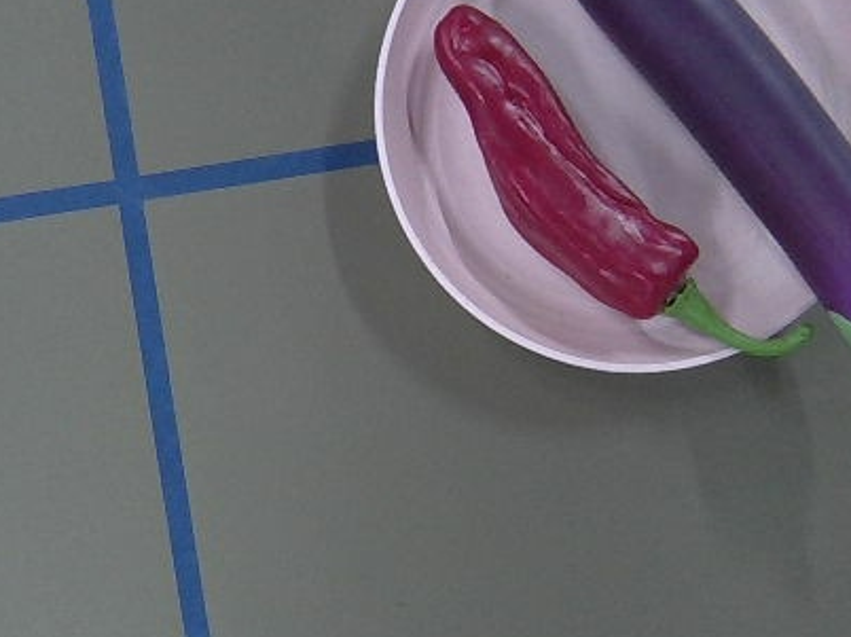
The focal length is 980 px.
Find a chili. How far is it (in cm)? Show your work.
Pixel: (557, 168)
Edges: (436, 54), (728, 346)
Apparent size = √((728 − 436)² + (346 − 54)²) = 413 px
Physical size ≈ 15.5 cm
Depth = focal length × physical size / apparent size = 980 × 15.5 / 413 = 36.8 cm
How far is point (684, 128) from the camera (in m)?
0.394
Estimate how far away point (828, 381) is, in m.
0.401
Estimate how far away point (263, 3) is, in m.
0.399
